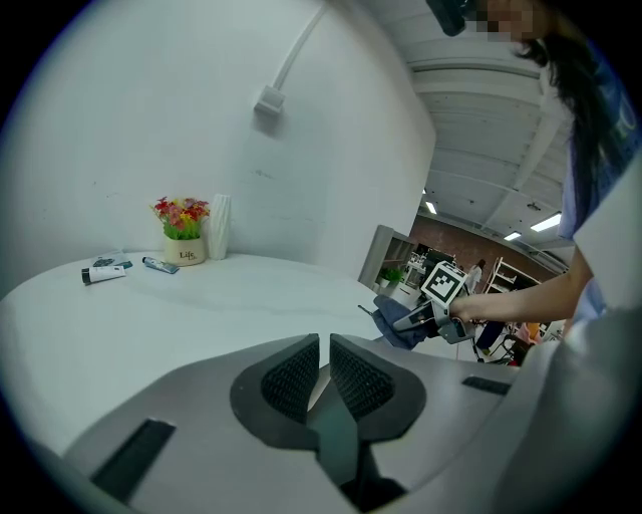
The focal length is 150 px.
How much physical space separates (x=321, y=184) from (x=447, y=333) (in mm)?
735

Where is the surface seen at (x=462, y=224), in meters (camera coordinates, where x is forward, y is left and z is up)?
(3.702, -4.388, 1.105)

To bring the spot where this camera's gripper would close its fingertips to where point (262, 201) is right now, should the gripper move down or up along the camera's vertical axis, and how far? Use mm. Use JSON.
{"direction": "up", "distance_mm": 281}

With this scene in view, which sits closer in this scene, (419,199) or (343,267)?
(343,267)

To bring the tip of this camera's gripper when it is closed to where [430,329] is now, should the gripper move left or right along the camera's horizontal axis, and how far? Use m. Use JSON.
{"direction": "right", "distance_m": 0.237}

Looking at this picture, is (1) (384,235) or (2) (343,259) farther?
(1) (384,235)

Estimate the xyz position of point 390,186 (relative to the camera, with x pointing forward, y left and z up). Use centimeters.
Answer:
(109.3, -54.4, 59.1)

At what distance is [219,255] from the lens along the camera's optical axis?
449mm

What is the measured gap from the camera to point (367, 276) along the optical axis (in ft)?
4.12

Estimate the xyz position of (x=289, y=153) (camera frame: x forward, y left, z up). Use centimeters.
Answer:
(52.9, 13.5, 42.8)

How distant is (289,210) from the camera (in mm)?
640

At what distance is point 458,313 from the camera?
0.764ft

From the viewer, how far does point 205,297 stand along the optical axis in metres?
0.29

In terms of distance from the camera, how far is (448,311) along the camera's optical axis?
0.23 m

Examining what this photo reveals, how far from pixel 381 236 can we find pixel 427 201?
4.13 m

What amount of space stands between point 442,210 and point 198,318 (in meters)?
5.91

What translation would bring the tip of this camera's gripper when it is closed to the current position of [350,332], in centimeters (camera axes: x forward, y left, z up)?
(22.3, -5.6, -11.9)

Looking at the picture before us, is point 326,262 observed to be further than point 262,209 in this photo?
Yes

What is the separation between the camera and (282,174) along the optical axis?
0.55 m

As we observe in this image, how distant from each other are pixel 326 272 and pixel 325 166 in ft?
1.66

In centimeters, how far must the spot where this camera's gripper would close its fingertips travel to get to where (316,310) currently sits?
28.2

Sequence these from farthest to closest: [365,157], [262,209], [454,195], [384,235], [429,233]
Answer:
[429,233] > [454,195] > [384,235] > [365,157] > [262,209]

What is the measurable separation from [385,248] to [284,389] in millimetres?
1204

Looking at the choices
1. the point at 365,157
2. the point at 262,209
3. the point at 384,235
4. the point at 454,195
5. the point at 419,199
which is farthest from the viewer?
the point at 454,195

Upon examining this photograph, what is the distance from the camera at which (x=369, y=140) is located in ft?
2.50

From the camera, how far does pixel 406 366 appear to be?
0.06 meters

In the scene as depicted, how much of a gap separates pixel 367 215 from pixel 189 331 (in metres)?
1.10
